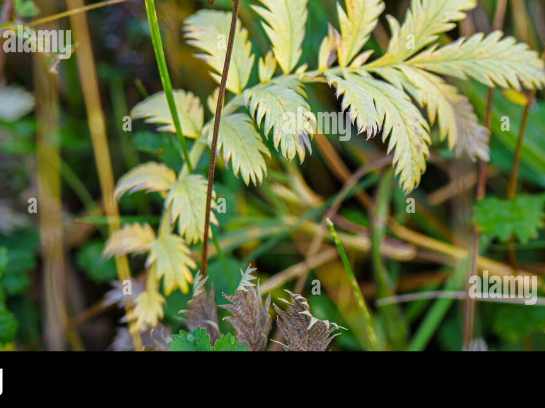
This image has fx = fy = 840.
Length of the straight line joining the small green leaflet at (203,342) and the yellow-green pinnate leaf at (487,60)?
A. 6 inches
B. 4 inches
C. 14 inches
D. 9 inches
B.
